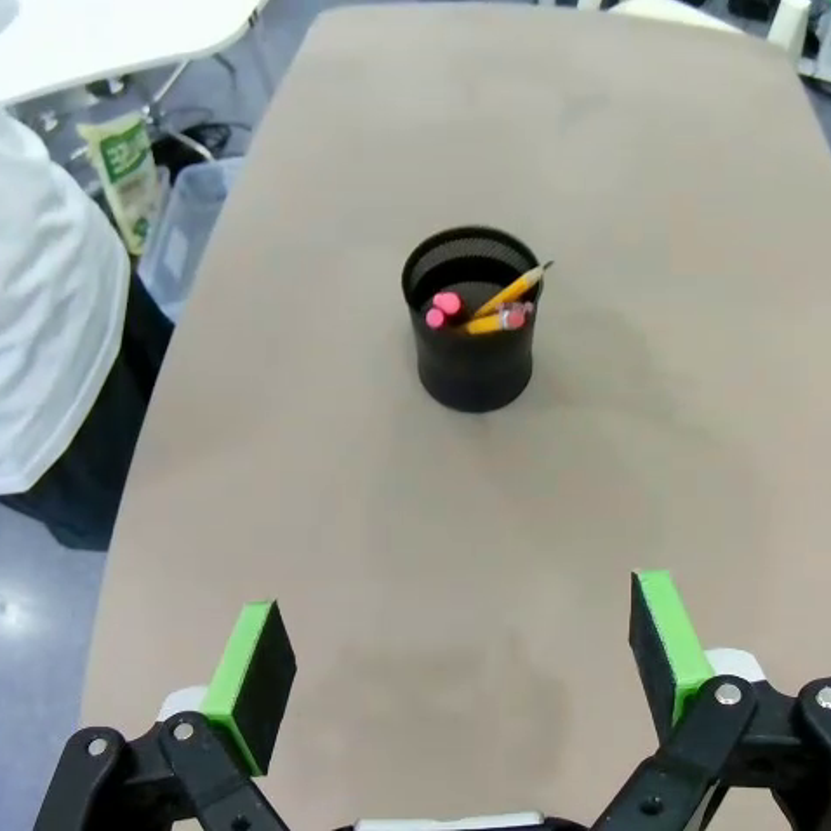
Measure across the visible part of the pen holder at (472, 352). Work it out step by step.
True size ≈ 12.0 cm
Opposite edges: (472, 226), (472, 409)
Size in pixels = 409 - 226 = 183 px
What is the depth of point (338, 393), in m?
0.448
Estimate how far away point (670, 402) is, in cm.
43.1
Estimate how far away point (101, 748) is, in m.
0.092
